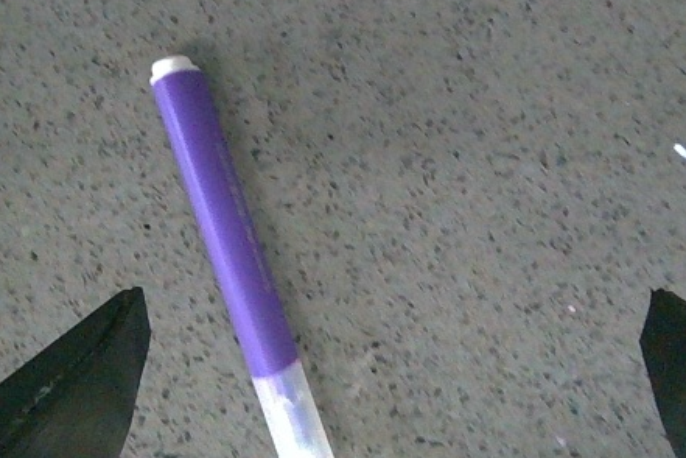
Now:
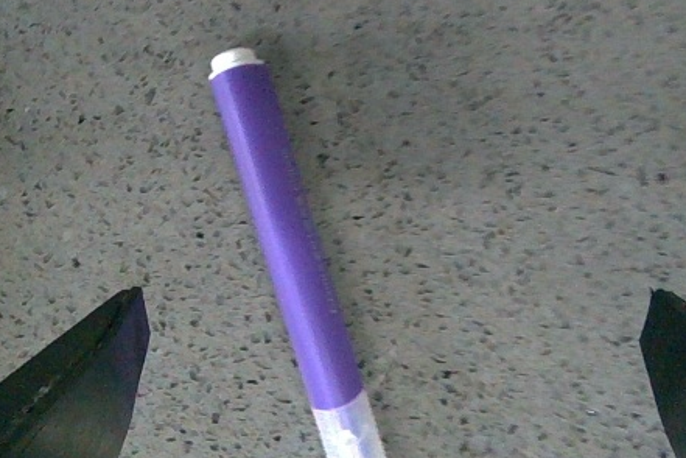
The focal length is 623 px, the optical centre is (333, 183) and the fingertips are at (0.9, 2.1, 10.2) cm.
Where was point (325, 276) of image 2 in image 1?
[260, 258]
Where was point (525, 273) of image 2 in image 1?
[442, 250]
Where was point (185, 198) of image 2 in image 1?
[132, 193]
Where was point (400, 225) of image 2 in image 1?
[328, 210]
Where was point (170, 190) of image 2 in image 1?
[118, 187]
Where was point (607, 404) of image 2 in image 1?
[521, 366]
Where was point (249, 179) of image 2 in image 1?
[188, 174]
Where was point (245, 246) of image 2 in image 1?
[188, 235]
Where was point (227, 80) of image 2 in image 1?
[166, 85]
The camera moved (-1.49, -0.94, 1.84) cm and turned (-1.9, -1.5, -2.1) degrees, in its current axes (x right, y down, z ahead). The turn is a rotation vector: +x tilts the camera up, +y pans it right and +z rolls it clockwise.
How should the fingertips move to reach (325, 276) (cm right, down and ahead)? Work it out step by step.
Match in image 1: (260, 258)
Lens distortion: small
Without the rotation = (260, 258) rotated by (1.9, 1.5, 2.1) degrees = (274, 235)
Shift in x = 274 − 325 = -51 px
Pixels from centre = 274 − 333 = -59 px
Depth = (focal length × move right − pixels from centre × move ahead) / shift = (623 × (-1.49) − (-59) × 1.84) / (-51) = (-928.27 − (-108.56)) / (-51) = -819.71 / (-51) = 16.1 cm
Right of the camera = (x − centre x) × depth / focal length = (325 − 333) × 16.1 / 623 = -0.2 cm
Down from the camera = (y − centre y) × depth / focal length = (276 − 183) × 16.1 / 623 = 2.4 cm
From the fingertips = (right, down, depth) − fingertips = (-0.2, 2.4, 16.1) − (0.9, 2.1, 10.2) = (-1.1, 0.3, 5.9) cm
Would closing now pinch that exact spot? no
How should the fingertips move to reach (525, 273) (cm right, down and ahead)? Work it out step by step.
Match in image 1: (442, 250)
Lens distortion: small
Without the rotation = (442, 250) rotated by (1.9, 1.5, 2.1) degrees = (456, 234)
Shift in x = 456 − 525 = -69 px
Pixels from centre = 456 − 333 = 123 px
Depth = (focal length × move right − pixels from centre × move ahead) / shift = (623 × (-1.49) − 123 × 1.84) / (-69) = (-928.27 − 226.32) / (-69) = -1154.59 / (-69) = 16.7 cm
Right of the camera = (x − centre x) × depth / focal length = (525 − 333) × 16.7 / 623 = 5.1 cm
Down from the camera = (y − centre y) × depth / focal length = (273 − 183) × 16.7 / 623 = 2.4 cm
From the fingertips = (right, down, depth) − fingertips = (5.1, 2.4, 16.7) − (0.9, 2.1, 10.2) = (4.2, 0.3, 6.5) cm
Would closing now pinch that exact spot? no
